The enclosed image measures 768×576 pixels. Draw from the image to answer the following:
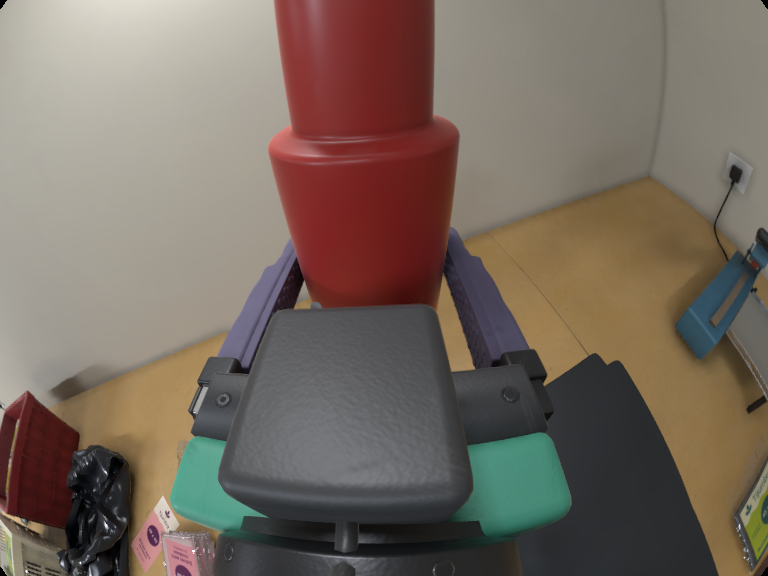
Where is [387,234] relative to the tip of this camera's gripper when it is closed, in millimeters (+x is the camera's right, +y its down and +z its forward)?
(8, 9, -71)

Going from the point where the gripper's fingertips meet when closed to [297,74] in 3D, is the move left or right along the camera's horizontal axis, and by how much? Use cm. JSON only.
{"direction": "left", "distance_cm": 2.0}

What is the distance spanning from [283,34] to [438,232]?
0.299ft

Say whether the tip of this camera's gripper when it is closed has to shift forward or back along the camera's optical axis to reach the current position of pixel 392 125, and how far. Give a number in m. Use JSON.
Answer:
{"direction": "back", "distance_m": 0.088}

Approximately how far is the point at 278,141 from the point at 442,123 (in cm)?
6.2

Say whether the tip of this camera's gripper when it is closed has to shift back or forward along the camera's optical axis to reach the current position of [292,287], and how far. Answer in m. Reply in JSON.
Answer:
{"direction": "back", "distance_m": 0.039}

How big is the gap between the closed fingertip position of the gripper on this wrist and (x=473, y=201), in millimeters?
444

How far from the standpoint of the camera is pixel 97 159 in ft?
0.862

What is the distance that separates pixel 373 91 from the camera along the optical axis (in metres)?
0.069

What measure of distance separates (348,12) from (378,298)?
0.339 ft

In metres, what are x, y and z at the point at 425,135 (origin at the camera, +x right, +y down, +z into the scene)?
(0.014, -0.050, 0.083)

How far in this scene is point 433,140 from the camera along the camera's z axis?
8.2 centimetres

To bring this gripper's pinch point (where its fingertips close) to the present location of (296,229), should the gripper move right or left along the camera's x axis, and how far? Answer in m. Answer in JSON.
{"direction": "left", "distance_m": 0.027}

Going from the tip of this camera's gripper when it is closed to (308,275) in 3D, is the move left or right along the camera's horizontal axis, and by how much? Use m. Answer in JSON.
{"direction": "left", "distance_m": 0.027}

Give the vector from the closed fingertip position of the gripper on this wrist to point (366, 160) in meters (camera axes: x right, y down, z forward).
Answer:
(0.001, -0.009, -0.091)

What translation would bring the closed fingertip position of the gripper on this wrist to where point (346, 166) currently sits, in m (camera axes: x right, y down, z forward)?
(-0.004, -0.007, -0.090)

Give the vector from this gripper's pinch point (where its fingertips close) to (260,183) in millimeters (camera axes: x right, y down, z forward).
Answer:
(-191, -139, 240)

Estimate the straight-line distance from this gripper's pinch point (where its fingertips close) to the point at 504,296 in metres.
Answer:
0.376

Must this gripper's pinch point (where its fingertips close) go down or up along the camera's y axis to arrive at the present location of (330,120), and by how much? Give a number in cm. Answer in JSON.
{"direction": "up", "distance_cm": 2.3}

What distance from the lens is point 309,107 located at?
74 millimetres
